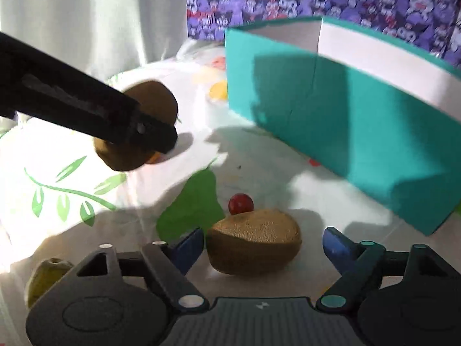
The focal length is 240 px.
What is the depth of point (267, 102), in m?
0.253
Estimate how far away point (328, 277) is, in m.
0.165
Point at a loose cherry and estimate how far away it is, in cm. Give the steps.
Pixel: (240, 203)
Endpoints: (228, 205), (252, 200)
Apparent span = sqrt((252 - 228)**2 + (205 - 200)**2) = 25 px
Actual span ~ 2.1 cm
Depth = focal length * actual span / apparent span = 240 * 2.1 / 25 = 20.2 cm
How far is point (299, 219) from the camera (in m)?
0.201
